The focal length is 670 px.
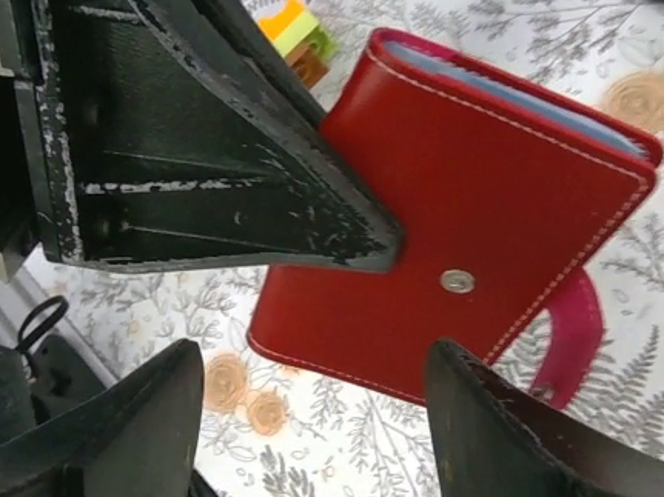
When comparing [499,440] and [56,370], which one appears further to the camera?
[56,370]

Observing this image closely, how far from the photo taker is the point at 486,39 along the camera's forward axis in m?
0.43

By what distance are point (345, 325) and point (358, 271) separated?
0.03 meters

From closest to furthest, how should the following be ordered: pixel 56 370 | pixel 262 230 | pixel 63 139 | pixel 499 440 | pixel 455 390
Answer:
pixel 499 440 < pixel 455 390 < pixel 63 139 < pixel 262 230 < pixel 56 370

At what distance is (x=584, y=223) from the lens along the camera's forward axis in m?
0.16

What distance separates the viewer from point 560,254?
16.9cm

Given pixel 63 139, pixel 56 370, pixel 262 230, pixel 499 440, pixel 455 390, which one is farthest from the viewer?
pixel 56 370

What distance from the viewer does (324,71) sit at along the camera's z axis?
0.48 m

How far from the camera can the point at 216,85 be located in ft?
0.46

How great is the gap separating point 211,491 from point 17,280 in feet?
0.91

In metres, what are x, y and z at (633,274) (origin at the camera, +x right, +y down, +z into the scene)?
(0.156, 0.014, 0.348)

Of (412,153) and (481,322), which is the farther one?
(481,322)

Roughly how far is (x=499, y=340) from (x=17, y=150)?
0.443 feet

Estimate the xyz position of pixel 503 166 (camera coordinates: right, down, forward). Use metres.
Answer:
(0.040, -0.019, 0.156)

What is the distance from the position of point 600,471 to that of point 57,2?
122 mm

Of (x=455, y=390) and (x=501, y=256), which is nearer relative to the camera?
(x=455, y=390)

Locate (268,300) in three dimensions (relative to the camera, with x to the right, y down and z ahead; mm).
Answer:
(-19, 15, 194)

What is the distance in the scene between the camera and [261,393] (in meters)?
0.43

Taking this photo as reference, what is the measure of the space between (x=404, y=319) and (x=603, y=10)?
0.986 ft

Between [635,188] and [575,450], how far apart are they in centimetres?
9.0

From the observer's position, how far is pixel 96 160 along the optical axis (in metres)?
0.15

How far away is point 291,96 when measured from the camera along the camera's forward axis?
0.16 m

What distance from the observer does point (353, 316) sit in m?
0.19
